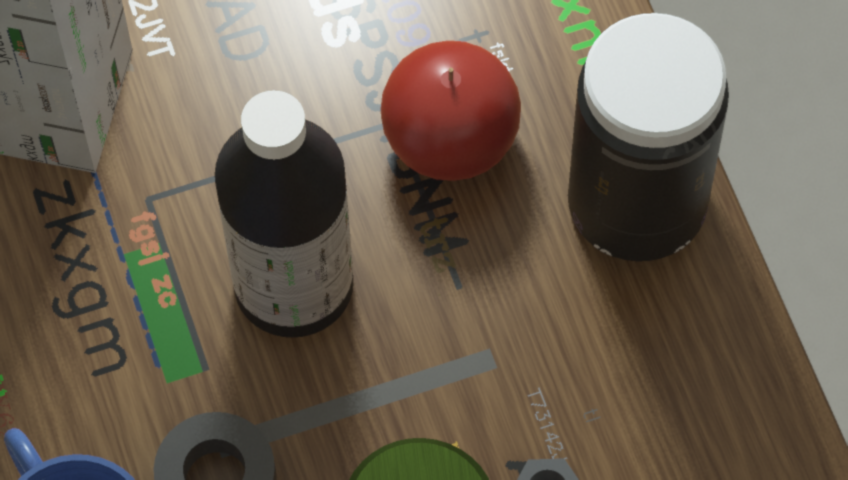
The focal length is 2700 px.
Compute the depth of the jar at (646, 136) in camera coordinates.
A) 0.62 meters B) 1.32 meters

B

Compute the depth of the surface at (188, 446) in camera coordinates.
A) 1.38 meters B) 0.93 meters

A

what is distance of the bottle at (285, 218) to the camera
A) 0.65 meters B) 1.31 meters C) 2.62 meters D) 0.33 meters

B

